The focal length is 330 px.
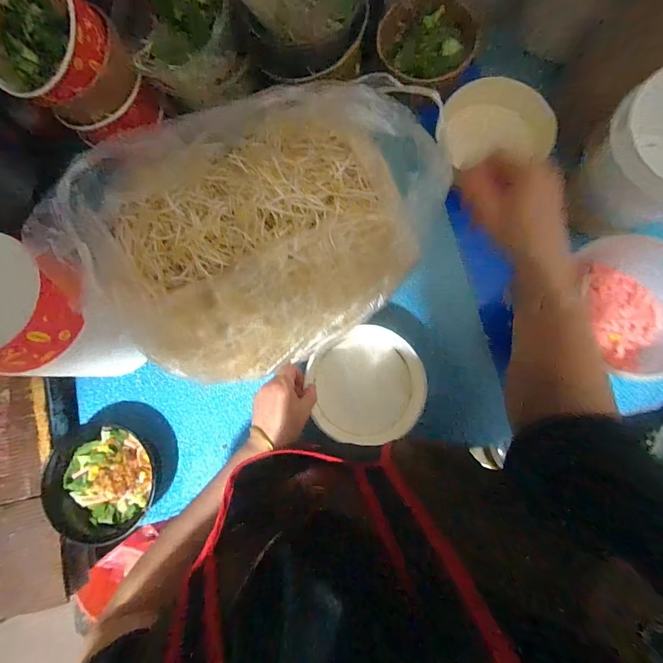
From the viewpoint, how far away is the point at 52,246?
0.334m

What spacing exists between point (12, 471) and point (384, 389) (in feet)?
1.826

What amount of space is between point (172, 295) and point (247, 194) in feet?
0.485

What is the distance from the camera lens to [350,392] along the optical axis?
1.557ft

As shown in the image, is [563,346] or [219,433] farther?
[219,433]

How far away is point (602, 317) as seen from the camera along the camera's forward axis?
408mm

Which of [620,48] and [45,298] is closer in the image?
[45,298]

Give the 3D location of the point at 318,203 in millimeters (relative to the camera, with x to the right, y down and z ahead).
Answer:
(-16, -156, 400)

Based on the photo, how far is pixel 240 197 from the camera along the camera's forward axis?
38.4 cm

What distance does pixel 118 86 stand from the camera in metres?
0.455

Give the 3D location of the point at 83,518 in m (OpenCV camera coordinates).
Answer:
(-0.365, 0.275, 0.484)

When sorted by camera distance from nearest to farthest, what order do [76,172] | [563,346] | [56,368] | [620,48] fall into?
[563,346] < [76,172] < [56,368] < [620,48]

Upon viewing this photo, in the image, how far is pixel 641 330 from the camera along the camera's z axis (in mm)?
400

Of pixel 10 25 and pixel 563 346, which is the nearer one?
pixel 563 346

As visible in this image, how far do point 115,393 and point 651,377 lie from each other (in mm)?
729

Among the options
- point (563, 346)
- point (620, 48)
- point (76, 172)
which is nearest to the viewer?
point (563, 346)

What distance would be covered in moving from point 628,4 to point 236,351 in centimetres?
64.6

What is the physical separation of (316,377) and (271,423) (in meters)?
0.124

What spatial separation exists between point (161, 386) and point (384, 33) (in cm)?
65.2

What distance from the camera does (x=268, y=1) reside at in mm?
408

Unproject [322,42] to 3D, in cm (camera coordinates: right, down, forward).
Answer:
(-1.3, -40.5, 46.2)

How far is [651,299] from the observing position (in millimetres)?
396

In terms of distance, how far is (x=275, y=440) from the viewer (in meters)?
0.358
